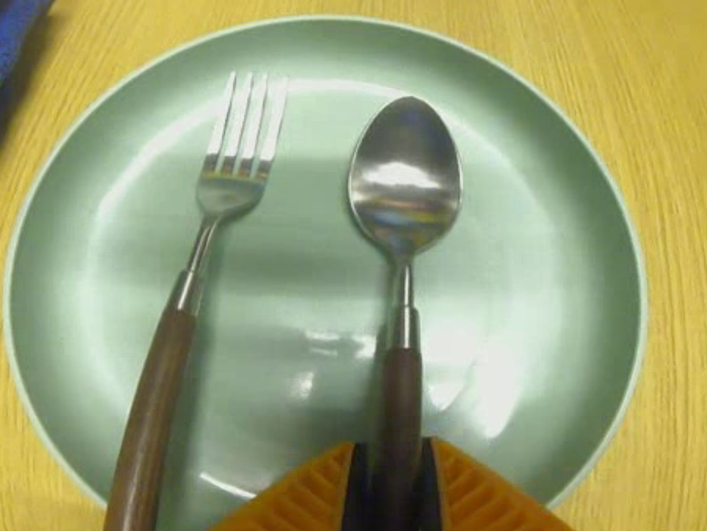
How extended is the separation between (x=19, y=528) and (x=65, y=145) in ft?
0.496

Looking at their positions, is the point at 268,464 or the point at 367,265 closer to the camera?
the point at 268,464

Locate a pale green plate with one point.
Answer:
(545,290)

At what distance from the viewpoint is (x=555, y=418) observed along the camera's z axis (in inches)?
5.67

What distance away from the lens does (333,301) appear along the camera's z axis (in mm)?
160

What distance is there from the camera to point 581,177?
15.6 centimetres

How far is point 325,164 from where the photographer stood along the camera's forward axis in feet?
0.568

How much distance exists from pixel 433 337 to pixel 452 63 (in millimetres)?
110

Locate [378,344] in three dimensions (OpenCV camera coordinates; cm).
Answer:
(0.7, 2.8, 15.6)

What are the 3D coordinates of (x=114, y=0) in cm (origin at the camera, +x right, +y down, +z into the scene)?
(-12.3, -14.8, 20.5)

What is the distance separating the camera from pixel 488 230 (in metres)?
0.167

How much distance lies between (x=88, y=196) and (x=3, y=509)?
132 mm

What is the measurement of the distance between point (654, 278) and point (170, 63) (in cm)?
19.9

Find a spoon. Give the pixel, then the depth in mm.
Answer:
(400, 290), 155 mm

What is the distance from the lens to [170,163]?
6.64 inches

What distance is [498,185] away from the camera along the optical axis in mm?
171

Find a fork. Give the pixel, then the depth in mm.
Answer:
[191,290], 147 mm

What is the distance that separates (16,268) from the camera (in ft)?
0.438

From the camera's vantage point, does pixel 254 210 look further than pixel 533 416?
Yes

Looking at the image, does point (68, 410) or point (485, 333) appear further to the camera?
point (485, 333)
